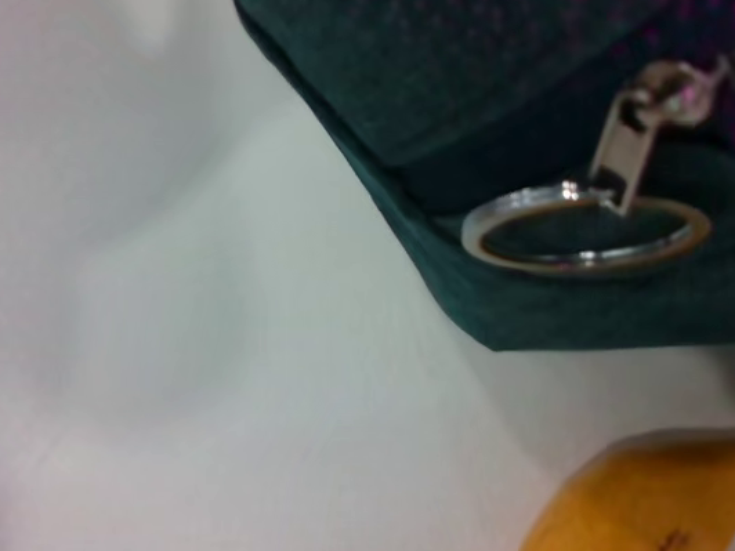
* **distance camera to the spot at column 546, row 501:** 21 cm.
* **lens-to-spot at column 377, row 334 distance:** 22 cm.
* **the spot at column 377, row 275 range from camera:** 22 cm.
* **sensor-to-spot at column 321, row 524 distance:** 21 cm.
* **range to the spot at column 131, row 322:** 22 cm.
